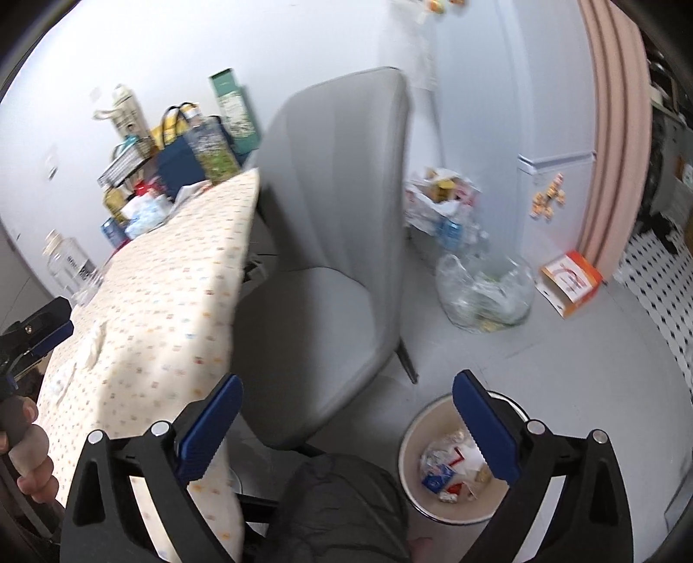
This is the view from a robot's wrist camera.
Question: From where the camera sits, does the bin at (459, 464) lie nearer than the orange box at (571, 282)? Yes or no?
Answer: yes

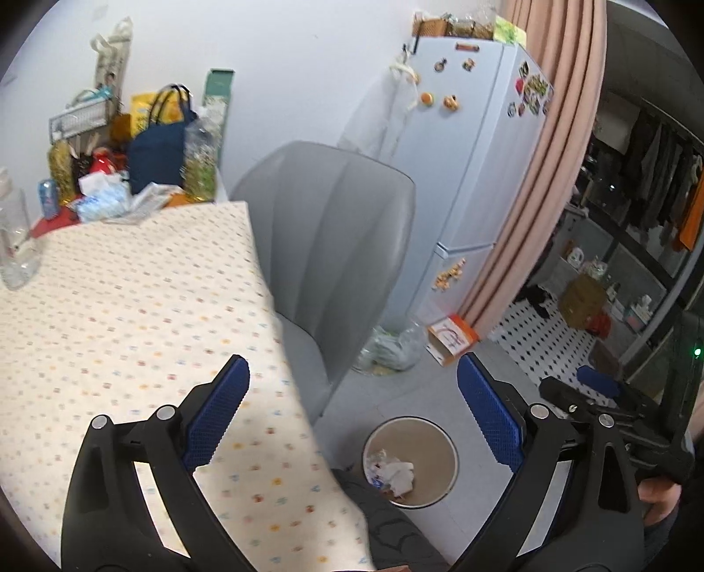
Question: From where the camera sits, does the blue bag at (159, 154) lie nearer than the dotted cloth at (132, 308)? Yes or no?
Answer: no

